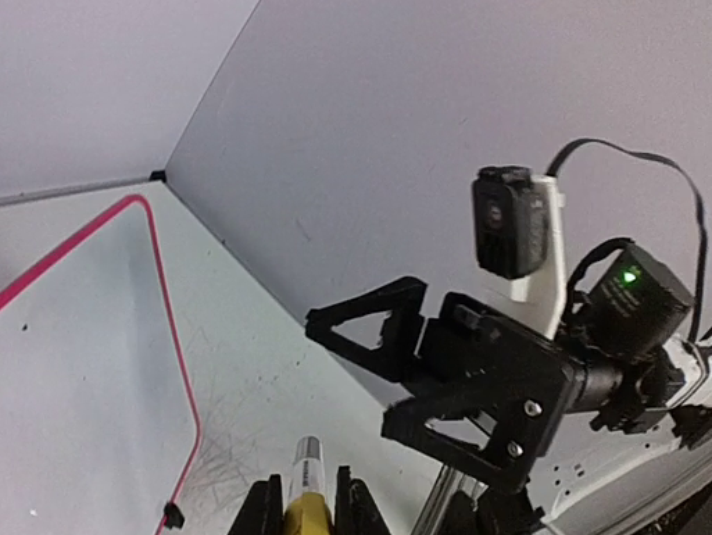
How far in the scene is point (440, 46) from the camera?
2.029 feet

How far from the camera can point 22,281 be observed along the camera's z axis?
209 mm

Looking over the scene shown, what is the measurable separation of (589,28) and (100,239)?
0.623 m

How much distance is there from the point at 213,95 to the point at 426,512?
770mm

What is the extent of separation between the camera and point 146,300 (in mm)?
350

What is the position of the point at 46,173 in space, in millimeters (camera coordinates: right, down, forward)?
(-468, -143, 601)

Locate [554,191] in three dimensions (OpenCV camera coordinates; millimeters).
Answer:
(98, -37, 218)

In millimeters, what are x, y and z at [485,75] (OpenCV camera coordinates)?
(183, -263, 604)

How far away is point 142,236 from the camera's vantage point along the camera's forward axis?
0.339 meters

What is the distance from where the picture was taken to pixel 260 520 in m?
0.075

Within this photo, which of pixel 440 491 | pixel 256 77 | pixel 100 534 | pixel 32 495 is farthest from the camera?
pixel 256 77

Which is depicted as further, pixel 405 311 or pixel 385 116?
pixel 385 116

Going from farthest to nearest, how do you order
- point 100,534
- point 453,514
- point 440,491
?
point 440,491 > point 453,514 > point 100,534

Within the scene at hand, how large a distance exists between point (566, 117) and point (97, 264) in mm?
578

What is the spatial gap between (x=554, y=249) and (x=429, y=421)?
0.355ft

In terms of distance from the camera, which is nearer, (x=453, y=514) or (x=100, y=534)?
(x=100, y=534)

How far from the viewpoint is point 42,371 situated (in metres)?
0.222

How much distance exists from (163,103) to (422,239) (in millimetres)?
484

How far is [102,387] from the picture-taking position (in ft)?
0.936

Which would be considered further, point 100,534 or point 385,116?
point 385,116

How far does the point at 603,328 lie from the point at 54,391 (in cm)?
33.0

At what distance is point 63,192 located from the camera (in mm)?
637

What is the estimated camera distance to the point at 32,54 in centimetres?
44.2
